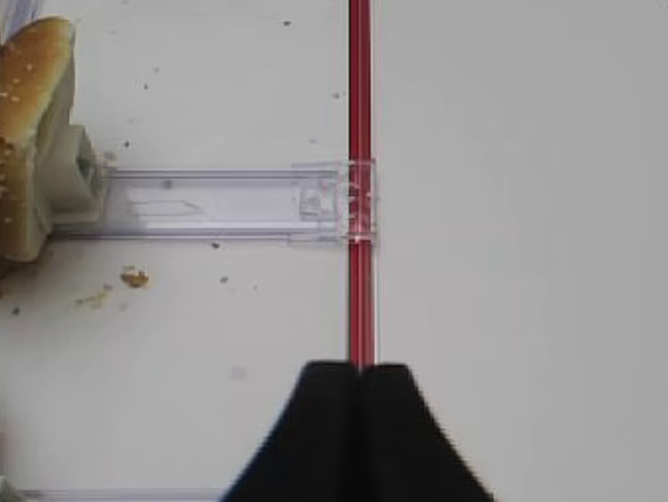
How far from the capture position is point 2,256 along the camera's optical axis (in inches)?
14.42

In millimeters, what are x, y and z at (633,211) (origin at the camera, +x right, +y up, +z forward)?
(121, 16, 389)

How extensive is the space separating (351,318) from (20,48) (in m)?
0.152

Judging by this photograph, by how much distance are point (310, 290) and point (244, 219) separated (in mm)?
42

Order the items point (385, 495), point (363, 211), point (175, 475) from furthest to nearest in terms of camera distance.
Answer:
1. point (363, 211)
2. point (175, 475)
3. point (385, 495)

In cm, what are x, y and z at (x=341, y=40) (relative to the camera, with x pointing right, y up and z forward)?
(0.4, 9.8, 44.3)

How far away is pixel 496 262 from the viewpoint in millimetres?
376

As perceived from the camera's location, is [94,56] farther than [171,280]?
Yes

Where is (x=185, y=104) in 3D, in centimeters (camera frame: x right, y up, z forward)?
(-6.5, 6.4, 42.3)

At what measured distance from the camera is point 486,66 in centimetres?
43.2

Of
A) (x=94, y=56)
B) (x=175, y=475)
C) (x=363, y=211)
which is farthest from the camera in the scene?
(x=94, y=56)

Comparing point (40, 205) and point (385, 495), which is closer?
point (385, 495)

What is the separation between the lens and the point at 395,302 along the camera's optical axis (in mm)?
368

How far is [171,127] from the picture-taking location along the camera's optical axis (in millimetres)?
416

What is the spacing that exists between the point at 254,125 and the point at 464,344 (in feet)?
0.436

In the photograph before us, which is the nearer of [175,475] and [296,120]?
[175,475]

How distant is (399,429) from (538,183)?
31.3 centimetres

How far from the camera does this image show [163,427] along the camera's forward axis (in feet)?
1.134

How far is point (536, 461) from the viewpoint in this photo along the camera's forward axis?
0.335 m

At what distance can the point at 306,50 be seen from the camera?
0.439 meters

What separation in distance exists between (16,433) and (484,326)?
17.0cm

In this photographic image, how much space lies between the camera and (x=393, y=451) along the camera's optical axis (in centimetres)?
9.3
